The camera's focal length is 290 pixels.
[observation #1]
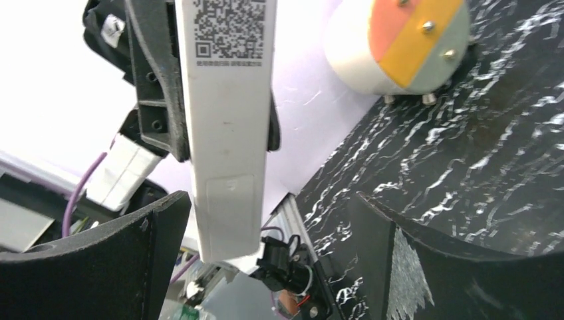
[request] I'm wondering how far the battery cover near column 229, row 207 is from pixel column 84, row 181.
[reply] ~347 millimeters.
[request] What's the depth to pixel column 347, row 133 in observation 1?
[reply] ~843 millimeters.
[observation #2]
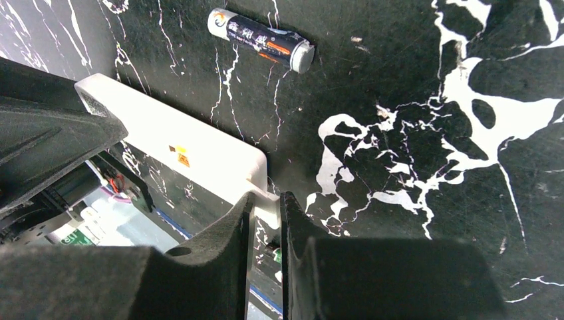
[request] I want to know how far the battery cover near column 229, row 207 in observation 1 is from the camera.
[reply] ~146 millimeters.
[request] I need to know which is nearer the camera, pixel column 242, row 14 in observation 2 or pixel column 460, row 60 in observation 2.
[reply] Pixel column 460, row 60 in observation 2.
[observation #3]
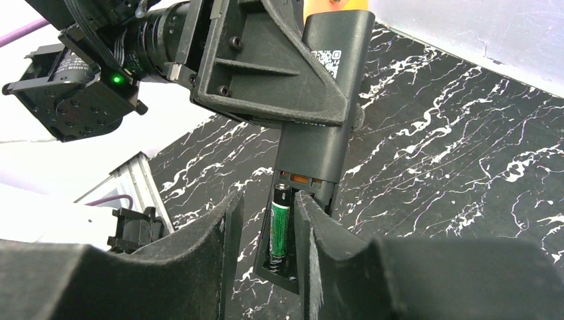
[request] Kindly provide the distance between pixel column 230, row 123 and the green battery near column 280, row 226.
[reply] ~597 millimeters.
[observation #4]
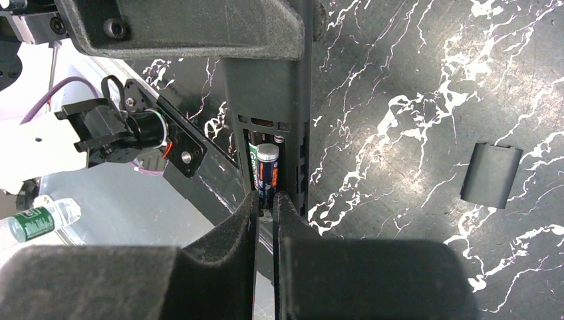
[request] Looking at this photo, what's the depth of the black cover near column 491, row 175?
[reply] ~292 millimeters.
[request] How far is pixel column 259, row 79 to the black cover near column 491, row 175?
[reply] ~290 millimeters.
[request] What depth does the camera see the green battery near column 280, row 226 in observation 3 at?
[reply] ~150 millimeters.
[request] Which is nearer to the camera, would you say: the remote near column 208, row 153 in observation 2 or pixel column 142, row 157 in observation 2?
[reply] The remote near column 208, row 153 in observation 2.
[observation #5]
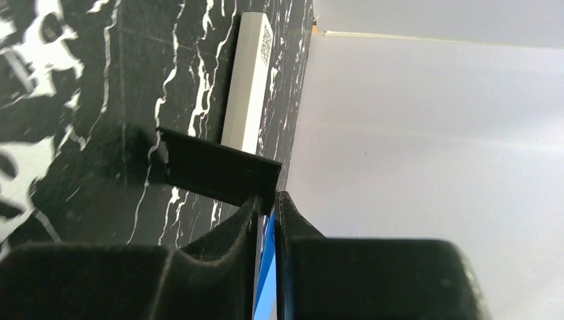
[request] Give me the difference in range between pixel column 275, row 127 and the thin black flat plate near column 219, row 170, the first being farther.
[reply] ~271 millimeters.
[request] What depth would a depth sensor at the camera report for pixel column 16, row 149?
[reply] ~82 millimeters.
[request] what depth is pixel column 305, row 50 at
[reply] ~593 millimeters.
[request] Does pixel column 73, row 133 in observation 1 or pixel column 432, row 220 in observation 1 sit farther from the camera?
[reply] Pixel column 73, row 133 in observation 1.
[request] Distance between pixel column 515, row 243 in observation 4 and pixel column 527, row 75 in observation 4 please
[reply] ~170 millimeters.
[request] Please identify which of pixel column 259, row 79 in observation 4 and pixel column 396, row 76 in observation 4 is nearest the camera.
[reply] Pixel column 259, row 79 in observation 4.
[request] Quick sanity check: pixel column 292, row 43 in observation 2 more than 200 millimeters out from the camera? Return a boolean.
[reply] False
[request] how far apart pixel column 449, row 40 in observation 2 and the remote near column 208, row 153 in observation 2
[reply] ~117 millimeters.
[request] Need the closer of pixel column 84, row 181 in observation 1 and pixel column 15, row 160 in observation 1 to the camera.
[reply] Pixel column 84, row 181 in observation 1.
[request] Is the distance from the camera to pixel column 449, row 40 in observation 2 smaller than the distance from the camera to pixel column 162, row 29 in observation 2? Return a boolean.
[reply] True
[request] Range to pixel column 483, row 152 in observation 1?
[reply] ~464 millimeters.
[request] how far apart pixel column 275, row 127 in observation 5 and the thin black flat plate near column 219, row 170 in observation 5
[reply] ~277 millimeters.
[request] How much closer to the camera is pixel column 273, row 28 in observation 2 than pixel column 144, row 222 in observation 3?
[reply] 367 millimeters.
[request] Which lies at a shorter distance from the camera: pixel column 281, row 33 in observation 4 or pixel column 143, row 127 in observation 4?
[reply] Pixel column 281, row 33 in observation 4.
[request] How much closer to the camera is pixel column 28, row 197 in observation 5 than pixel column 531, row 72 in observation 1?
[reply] 384 millimeters.
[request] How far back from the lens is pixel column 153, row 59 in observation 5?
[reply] ~136 millimeters.
